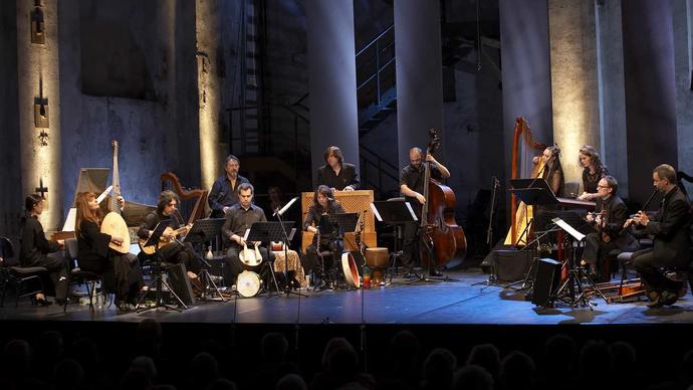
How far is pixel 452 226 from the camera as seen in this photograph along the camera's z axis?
425 inches

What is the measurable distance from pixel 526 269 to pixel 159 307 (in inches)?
170

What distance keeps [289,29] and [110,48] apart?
5364mm

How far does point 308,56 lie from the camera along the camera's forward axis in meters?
13.9

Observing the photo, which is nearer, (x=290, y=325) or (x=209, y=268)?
(x=290, y=325)

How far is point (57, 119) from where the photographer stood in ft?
42.6

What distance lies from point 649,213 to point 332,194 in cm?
381

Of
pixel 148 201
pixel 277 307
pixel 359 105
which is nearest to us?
pixel 277 307

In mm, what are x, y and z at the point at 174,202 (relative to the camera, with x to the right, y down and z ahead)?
(-1927, 84, 9812)

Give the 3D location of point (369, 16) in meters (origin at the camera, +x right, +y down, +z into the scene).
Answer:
(0.51, -4.03, 19.81)

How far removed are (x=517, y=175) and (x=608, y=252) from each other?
1.77 metres

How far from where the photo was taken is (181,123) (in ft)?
50.8

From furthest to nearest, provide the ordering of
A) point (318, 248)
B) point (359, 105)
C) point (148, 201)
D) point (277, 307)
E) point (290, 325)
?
point (359, 105), point (148, 201), point (318, 248), point (277, 307), point (290, 325)

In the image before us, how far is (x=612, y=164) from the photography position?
16.2 m

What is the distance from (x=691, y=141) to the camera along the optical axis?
14.2 meters

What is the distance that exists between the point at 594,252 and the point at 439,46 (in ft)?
17.2

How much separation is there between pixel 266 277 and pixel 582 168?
5081 mm

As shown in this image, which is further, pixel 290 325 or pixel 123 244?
pixel 123 244

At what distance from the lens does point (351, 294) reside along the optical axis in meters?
10.1

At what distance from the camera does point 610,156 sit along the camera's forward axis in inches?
640

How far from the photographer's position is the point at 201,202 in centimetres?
1128

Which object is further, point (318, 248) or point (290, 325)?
point (318, 248)

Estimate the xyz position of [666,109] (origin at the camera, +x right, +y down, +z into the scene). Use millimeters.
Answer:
(4346, -1167, 11914)
